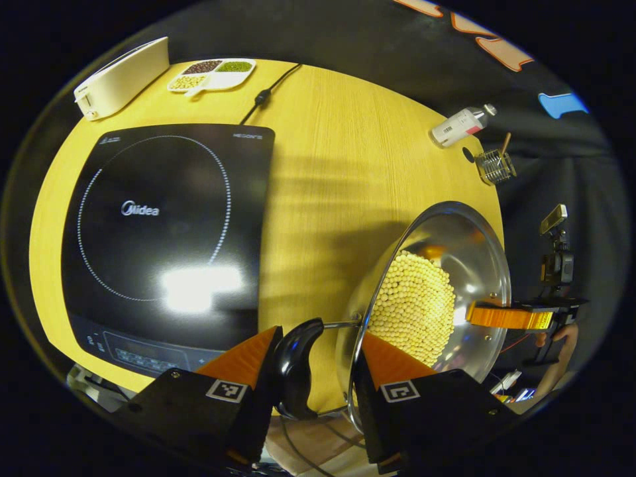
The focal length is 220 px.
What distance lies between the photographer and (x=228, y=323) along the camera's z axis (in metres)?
0.177

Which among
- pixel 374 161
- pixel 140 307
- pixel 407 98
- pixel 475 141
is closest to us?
pixel 140 307

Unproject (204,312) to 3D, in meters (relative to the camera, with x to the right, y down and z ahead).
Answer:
(-0.108, 0.080, 0.170)

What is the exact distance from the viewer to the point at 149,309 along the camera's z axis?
0.149m

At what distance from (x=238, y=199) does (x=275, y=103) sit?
0.771 feet

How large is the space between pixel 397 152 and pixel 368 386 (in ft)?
1.357

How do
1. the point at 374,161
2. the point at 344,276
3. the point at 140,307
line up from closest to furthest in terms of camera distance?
the point at 140,307 → the point at 344,276 → the point at 374,161

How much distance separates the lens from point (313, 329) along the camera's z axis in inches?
4.59

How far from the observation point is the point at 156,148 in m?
0.178

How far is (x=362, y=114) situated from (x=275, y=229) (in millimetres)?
313

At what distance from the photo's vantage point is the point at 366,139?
1.101 feet

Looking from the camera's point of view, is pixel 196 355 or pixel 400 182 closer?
pixel 196 355

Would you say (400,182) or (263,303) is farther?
(400,182)

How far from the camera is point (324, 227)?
0.903ft

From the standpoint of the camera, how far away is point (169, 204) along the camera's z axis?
176 millimetres

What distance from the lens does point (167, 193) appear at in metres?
0.177

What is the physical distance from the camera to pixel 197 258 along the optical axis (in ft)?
0.583

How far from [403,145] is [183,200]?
0.404m

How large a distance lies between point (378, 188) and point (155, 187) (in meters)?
0.309

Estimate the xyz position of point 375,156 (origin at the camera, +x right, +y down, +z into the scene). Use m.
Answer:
(0.101, -0.163, 0.334)

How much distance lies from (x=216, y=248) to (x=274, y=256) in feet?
0.249

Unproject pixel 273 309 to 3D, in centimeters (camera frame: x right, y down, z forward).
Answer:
(-5.1, 9.4, 23.1)

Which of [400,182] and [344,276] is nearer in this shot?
[344,276]
